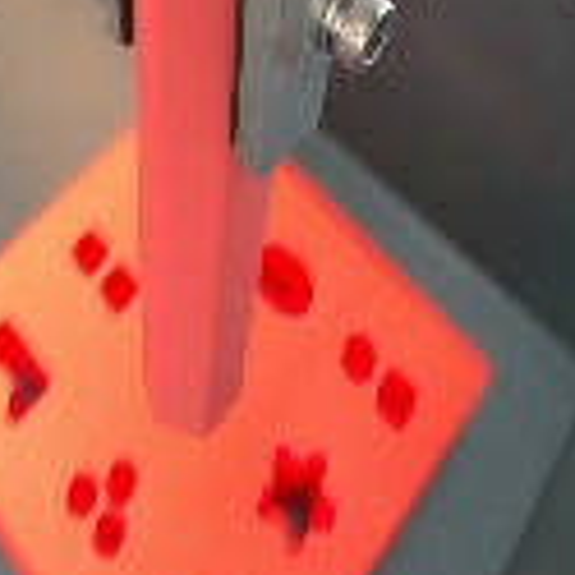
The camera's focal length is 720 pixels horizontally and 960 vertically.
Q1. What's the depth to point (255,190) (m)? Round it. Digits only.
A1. 0.17

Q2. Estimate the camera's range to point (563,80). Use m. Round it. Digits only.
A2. 0.40

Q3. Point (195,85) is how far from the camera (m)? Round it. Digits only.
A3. 0.14

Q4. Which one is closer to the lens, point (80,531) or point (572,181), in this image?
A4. point (80,531)

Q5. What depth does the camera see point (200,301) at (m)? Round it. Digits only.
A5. 0.18

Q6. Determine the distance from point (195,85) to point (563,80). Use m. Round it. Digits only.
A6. 0.31

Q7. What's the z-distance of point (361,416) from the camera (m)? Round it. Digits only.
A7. 0.39

